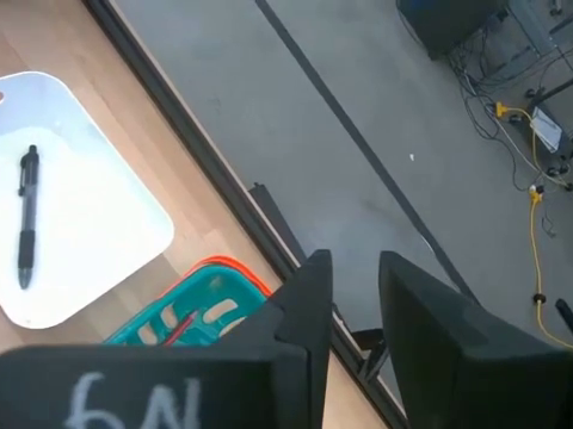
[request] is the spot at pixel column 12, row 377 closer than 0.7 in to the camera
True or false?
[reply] false
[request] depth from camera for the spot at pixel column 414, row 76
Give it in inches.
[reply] 93.2
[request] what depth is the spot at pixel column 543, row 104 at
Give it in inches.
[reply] 119.2
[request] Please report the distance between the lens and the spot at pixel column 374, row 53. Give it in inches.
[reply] 88.0
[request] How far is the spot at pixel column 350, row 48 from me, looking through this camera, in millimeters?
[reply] 2145
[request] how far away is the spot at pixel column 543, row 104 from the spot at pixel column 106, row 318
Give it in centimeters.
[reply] 364.7
